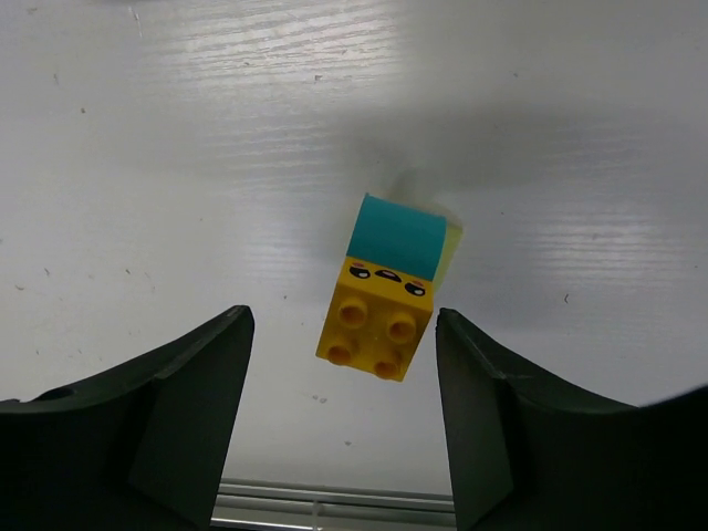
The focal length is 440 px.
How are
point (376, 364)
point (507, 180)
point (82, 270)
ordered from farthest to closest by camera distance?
point (82, 270)
point (507, 180)
point (376, 364)

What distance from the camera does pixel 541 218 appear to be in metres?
0.193

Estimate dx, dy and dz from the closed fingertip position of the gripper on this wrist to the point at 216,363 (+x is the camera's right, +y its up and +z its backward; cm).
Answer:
(-2.9, -0.7, 4.0)

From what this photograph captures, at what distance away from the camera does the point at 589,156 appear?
0.584ft

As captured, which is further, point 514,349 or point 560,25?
point 514,349

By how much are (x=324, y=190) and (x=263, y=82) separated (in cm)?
5.3

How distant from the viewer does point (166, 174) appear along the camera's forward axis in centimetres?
20.8

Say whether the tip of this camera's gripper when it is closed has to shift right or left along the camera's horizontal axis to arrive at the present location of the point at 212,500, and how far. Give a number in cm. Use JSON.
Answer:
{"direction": "left", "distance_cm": 3.0}

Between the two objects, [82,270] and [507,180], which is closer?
[507,180]

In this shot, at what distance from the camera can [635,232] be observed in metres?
0.190

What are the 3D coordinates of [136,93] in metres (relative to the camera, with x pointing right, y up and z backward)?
(-0.097, 0.078, -0.192)

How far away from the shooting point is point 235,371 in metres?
0.127

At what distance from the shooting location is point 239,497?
32.1cm

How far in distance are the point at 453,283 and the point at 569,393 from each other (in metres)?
0.138

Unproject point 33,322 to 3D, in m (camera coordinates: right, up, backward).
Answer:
(-0.199, -0.033, -0.267)

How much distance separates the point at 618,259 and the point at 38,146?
0.924 ft

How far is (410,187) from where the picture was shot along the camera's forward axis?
0.195 metres

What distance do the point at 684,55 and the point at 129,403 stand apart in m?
0.206

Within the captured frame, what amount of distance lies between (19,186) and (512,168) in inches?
9.62

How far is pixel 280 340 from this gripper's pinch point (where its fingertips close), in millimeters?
106

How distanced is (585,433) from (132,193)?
0.224m

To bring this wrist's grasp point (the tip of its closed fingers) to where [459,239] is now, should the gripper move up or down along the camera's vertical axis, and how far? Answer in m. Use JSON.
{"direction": "up", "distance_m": 0.031}

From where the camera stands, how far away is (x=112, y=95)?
0.636 ft

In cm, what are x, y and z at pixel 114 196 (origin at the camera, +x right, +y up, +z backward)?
(-12.1, 3.7, -21.8)

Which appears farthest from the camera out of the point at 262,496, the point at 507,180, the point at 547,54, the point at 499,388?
the point at 262,496

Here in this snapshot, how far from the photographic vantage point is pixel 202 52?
0.590 ft

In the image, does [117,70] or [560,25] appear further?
[117,70]
